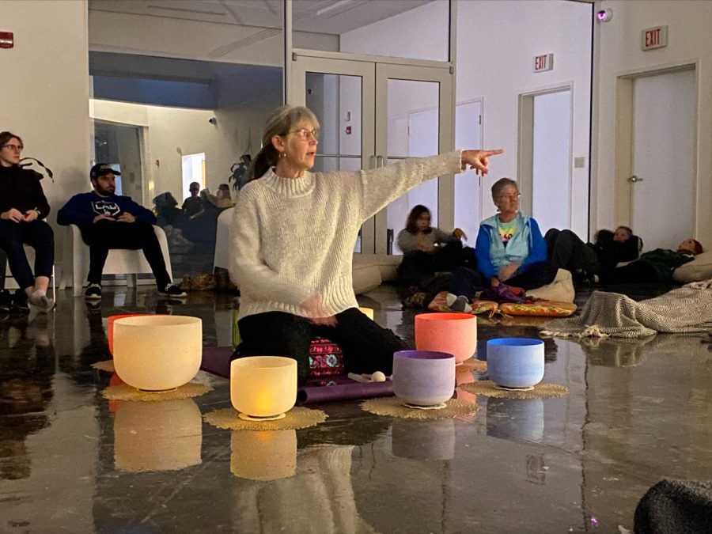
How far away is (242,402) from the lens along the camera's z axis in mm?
2369

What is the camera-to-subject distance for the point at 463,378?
2990 millimetres

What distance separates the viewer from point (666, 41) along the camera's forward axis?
7.79 m

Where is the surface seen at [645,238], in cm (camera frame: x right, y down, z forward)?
(266, -26, 823)

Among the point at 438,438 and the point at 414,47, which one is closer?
the point at 438,438

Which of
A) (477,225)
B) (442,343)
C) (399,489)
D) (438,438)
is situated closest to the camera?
(399,489)

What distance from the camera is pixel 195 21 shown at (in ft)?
25.3

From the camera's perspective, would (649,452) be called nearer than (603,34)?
Yes

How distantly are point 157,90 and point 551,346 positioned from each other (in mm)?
4723

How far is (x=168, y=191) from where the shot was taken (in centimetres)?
746

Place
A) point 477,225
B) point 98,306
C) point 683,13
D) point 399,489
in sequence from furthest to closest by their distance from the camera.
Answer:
point 477,225, point 683,13, point 98,306, point 399,489

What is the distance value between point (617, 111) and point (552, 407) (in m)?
6.28

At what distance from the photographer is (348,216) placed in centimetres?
290

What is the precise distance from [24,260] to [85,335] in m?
1.43

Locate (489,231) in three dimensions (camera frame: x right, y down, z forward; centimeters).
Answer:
(77, -21, 515)

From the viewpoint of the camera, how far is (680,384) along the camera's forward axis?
2.94 meters

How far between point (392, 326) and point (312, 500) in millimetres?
2709

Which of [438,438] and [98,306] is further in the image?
[98,306]

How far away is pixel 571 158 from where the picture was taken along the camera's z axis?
8789mm

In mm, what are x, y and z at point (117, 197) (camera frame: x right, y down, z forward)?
(-1727, -504, 6469)

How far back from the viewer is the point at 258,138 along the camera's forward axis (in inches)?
305

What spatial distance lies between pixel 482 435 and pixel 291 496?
66 centimetres

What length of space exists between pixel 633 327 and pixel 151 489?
2.82m
